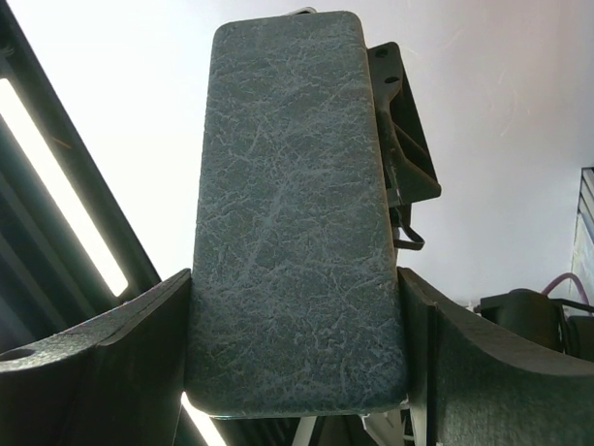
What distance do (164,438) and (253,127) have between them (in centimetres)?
10.4

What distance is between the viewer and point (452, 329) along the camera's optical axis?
88 millimetres

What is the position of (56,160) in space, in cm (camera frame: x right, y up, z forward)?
(-116.1, 30.2, 205.5)

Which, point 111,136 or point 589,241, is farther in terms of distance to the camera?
point 111,136

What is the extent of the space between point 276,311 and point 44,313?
2225 mm

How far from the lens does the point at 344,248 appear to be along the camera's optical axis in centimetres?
13.2

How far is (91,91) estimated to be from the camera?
0.807 meters

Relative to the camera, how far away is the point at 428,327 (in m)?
0.101

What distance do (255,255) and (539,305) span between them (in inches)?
15.38

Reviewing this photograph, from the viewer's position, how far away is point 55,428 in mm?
66

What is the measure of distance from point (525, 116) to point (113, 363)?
0.660 meters

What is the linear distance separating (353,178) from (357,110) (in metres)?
0.029

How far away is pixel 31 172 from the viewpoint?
1.921m

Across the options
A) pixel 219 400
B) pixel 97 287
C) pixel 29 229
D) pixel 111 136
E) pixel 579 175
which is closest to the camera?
pixel 219 400

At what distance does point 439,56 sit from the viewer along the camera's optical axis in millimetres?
588

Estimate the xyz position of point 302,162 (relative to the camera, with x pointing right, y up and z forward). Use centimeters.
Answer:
(0.2, 2.1, 14.6)

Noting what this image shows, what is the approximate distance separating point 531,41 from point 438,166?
0.727 ft

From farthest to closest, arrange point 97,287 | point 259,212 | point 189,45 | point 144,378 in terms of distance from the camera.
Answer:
point 97,287 > point 189,45 > point 259,212 > point 144,378

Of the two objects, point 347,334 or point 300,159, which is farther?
point 300,159

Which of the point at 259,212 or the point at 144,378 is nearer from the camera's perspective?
the point at 144,378

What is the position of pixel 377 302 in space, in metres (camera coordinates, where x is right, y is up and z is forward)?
(0.024, -0.024, 0.124)

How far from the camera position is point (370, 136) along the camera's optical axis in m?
0.148

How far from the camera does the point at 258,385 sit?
0.120 metres
